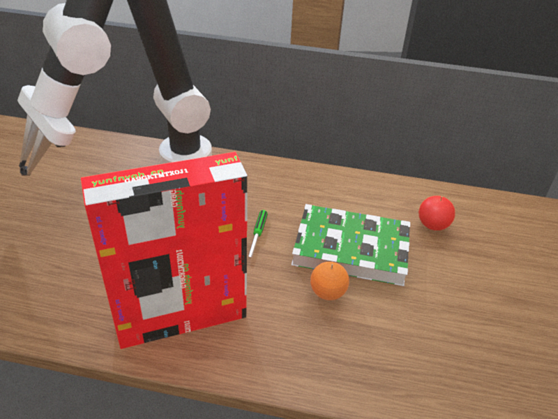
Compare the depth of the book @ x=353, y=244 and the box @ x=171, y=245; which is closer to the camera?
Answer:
The box is in front.
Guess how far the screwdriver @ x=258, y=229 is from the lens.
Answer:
Somewhere near 1.041 meters.
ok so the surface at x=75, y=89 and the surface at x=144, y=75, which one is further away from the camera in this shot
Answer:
The surface at x=144, y=75 is further away.
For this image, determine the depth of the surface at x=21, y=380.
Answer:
It's roughly 1.816 meters from the lens.
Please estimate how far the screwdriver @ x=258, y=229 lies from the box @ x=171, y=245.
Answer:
It comes to 0.312 meters.
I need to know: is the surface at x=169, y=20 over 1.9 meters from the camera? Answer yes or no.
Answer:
No.
